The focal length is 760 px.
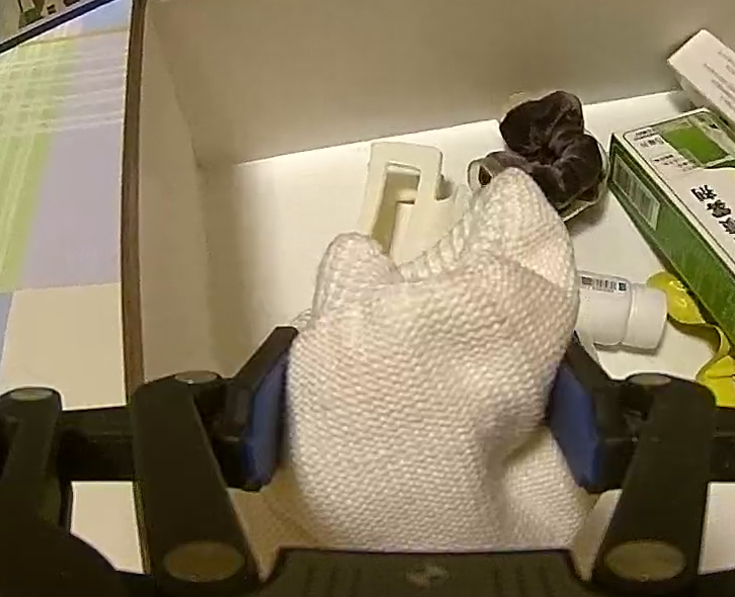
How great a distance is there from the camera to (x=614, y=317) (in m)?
0.280

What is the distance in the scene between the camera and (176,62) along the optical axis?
0.947ft

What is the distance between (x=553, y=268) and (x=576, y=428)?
3.5 centimetres

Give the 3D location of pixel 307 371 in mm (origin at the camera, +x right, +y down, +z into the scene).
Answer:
(-10, 12, 125)

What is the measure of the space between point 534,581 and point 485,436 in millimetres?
60

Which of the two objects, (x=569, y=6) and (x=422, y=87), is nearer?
(x=569, y=6)

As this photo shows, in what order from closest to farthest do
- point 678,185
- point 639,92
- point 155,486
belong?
point 155,486, point 678,185, point 639,92

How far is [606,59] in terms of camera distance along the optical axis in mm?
332

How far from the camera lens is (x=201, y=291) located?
295mm

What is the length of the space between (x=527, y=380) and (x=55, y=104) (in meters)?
0.338

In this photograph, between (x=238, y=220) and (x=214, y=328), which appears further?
(x=238, y=220)

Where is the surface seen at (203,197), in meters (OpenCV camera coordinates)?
(-0.075, -0.045, 0.339)

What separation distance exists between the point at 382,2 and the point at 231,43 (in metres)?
0.063

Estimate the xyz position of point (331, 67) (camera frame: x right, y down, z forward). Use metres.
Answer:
(-0.016, -0.097, 0.307)

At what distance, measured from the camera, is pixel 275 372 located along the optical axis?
126 millimetres

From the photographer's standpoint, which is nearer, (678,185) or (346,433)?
(346,433)

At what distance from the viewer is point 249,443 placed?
0.350ft

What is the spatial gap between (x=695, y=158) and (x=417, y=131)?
131 mm

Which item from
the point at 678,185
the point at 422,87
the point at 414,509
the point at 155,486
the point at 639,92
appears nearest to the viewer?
the point at 155,486

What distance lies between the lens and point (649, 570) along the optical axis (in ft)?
0.206

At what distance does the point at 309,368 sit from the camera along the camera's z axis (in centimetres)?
12.5

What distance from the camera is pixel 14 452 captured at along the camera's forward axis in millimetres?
85
